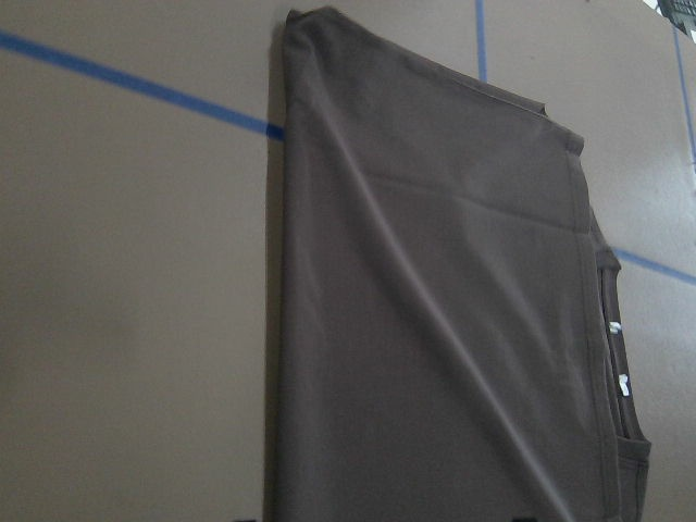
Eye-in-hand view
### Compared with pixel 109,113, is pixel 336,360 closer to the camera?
no

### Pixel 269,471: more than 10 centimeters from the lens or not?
yes

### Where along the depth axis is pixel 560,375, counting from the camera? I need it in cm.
about 41.1 centimeters

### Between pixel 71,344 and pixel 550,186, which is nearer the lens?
pixel 71,344

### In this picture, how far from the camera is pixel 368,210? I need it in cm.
about 33.1 centimeters

